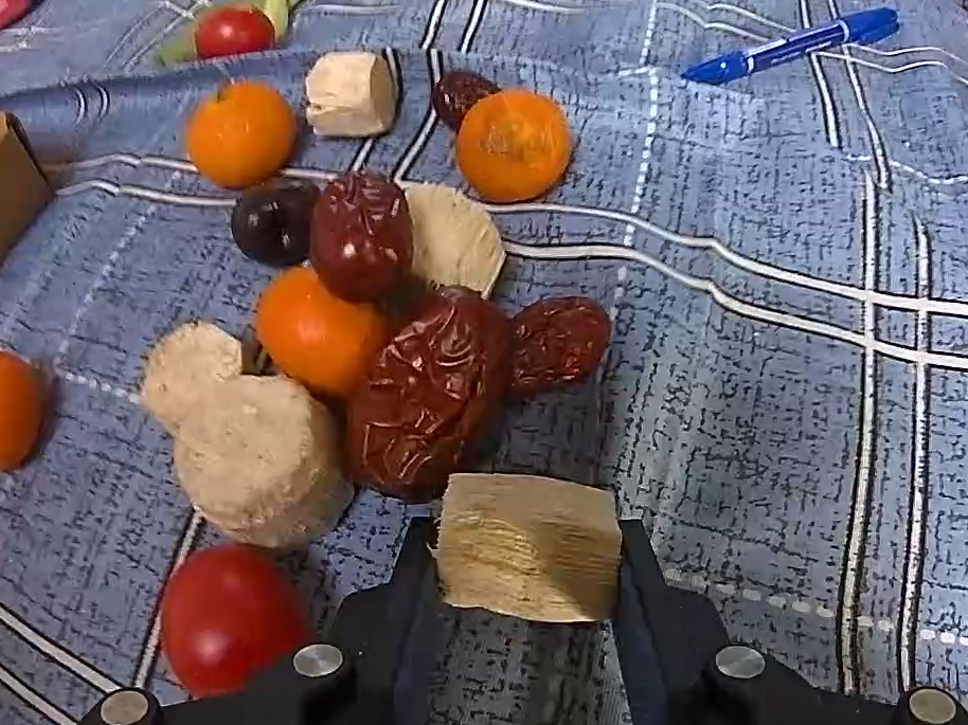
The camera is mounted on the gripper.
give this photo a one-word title gripped
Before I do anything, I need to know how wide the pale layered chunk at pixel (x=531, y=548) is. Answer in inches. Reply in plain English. Around 1.2 inches, I'd say.
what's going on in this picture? a black gripper is holding a pale, fibrous chunk above a patterned cloth scattered with small orange and red fruits, wrinkly dried fruits and other pale pieces.
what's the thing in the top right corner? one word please pen
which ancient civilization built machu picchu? the inca built machu picchu in the 15th century.
